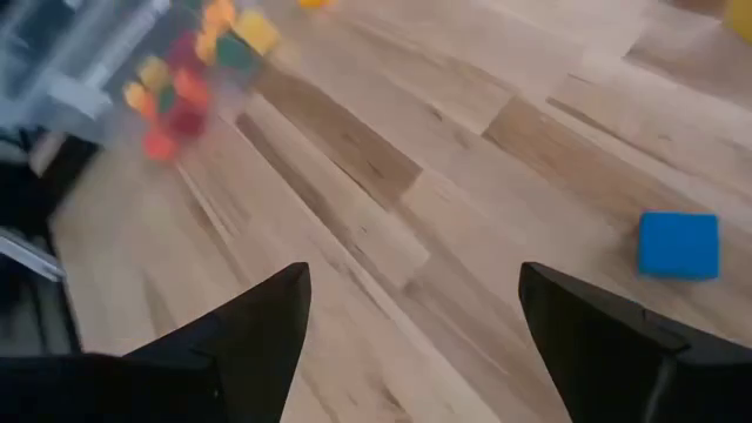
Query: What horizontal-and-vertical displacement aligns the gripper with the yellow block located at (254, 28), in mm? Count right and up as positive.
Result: [-145, +95]
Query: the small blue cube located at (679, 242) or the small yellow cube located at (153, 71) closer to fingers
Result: small blue cube
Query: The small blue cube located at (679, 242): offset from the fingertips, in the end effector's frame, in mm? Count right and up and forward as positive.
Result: [+133, -23, +71]
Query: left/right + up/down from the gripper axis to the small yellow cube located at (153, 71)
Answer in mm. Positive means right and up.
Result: [-230, +54]
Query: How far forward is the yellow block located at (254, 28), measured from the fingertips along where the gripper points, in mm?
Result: 339
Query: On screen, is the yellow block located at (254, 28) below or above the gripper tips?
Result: above
